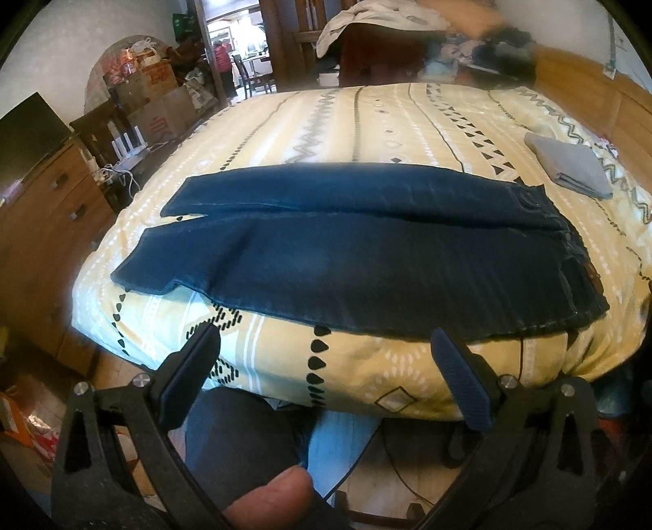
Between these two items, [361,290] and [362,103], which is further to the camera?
[362,103]

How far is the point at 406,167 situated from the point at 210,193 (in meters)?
0.397

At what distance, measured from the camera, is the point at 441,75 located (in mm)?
1209

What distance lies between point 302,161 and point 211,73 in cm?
199.9

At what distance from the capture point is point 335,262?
0.323 m

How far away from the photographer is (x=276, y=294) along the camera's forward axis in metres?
0.292

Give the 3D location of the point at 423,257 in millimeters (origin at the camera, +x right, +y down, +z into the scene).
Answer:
(134, -2, 316)

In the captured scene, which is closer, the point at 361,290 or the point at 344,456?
the point at 361,290

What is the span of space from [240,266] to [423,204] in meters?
0.289

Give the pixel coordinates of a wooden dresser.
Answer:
(41, 212)

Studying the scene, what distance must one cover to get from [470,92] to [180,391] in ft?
5.138

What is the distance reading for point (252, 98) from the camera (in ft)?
3.658

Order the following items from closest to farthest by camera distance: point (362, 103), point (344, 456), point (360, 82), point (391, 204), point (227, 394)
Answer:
point (227, 394), point (391, 204), point (344, 456), point (362, 103), point (360, 82)

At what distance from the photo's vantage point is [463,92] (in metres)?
0.966

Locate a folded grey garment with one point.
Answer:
(571, 163)

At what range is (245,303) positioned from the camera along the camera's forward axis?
0.929 feet

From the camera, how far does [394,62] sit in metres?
1.203

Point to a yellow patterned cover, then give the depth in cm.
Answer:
(408, 122), 68.5 cm

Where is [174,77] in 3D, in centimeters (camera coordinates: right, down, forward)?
(-106.4, -129.6, 120.5)

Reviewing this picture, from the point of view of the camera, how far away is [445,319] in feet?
0.849
